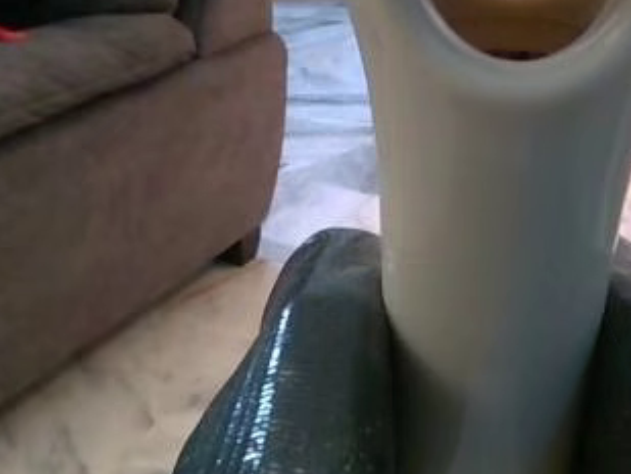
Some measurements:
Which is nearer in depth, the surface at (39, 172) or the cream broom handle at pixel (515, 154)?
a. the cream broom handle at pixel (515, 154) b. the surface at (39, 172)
a
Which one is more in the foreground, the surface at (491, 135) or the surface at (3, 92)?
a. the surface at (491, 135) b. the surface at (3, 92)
a
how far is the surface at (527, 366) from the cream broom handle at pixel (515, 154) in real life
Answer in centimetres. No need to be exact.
2 centimeters.
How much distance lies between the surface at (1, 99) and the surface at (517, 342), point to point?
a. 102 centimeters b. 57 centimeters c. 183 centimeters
a
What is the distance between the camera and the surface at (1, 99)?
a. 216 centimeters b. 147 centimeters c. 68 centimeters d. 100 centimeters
d
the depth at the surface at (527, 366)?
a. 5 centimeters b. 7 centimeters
b
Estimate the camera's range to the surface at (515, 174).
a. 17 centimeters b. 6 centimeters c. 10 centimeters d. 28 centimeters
b
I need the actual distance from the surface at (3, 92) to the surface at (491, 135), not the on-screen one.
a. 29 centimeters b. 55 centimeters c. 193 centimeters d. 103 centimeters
d
